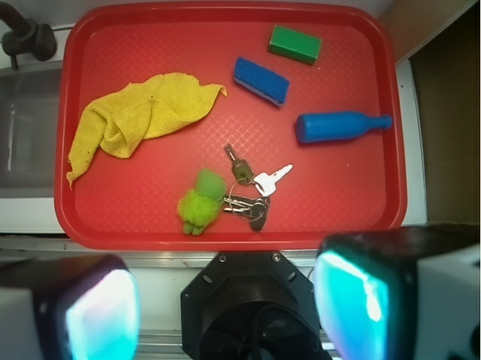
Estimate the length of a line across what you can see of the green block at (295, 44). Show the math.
Physical span ≈ 3.9 cm
Edges: (291, 58), (299, 31)
Span in the image = √((299 − 291)² + (58 − 31)²) = 28 px
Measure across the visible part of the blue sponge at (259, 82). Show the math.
Physical span ≈ 3.6 cm
Edges: (254, 93), (267, 69)
Span in the image = √((267 − 254)² + (93 − 69)²) = 27 px
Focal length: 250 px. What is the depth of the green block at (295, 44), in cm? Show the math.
Depth = focal length × physical span ÷ span in the image = 250 × 3.9 ÷ 28 = 34.8 cm
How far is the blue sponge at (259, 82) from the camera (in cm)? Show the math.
Depth = focal length × physical span ÷ span in the image = 250 × 3.6 ÷ 27 = 33.3 cm
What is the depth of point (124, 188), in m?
0.319
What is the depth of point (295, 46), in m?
0.322
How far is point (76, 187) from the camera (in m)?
0.317
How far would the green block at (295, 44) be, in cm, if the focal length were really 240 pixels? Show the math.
Depth = focal length × physical span ÷ span in the image = 240 × 3.9 ÷ 28 = 33.4 cm
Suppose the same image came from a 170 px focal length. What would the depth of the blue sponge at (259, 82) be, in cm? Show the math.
Depth = focal length × physical span ÷ span in the image = 170 × 3.6 ÷ 27 = 22.7 cm
